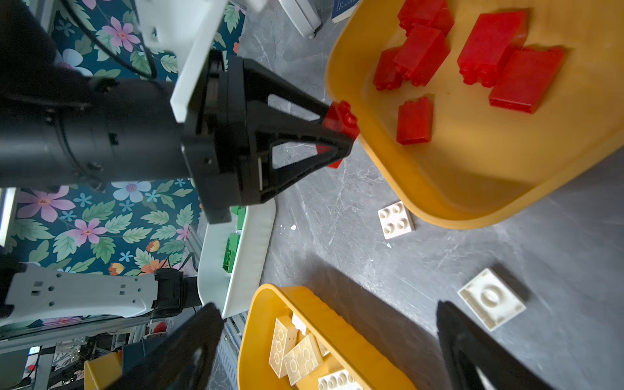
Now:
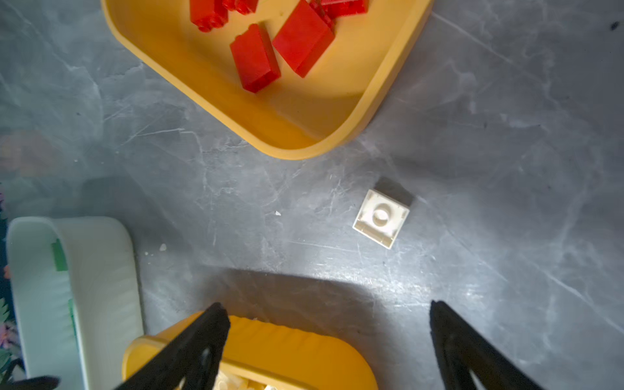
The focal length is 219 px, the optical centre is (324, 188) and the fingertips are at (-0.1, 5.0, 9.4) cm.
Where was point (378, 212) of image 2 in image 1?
[489, 292]
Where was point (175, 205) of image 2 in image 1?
[311, 202]
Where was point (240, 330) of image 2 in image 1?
[329, 318]
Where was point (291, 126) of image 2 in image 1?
[427, 185]
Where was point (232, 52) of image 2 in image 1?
[399, 112]
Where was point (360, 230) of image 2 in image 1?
[464, 298]
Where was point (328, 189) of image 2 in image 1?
[442, 248]
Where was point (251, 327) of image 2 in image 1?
[337, 321]
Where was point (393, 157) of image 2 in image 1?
[524, 250]
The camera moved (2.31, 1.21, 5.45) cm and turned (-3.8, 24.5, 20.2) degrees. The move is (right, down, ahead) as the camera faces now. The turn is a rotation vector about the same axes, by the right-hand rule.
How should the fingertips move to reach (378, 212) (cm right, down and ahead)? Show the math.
Match in image 1: (489, 292)
Lens distortion: small, but non-square pixels can throw off triangulation
Depth ≈ 16.5 cm
Right of the camera = (x − centre x) × depth ÷ focal length = (378 − 324) × 16.5 ÷ 219 = 4.1 cm
Down from the camera = (y − centre y) × depth ÷ focal length = (212 − 188) × 16.5 ÷ 219 = 1.8 cm
From the fingertips = (right, down, depth) − fingertips = (4.1, 1.8, 16.5) − (-0.1, 5.0, 9.4) = (4.2, -3.2, 7.1) cm
Between the fingers? no
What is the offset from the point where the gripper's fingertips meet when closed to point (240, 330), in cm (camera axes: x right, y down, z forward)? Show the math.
Match in image 1: (329, 318)
Lens distortion: small, but non-square pixels can throw off triangulation
Depth ≈ 18.6 cm
Right of the camera ≈ -7.2 cm
Down from the camera ≈ 11.4 cm
From the fingertips = (right, down, depth) − fingertips = (-7.2, 11.4, 18.6) − (-0.1, 5.0, 9.4) = (-7.1, 6.4, 9.2) cm
Between the fingers? no
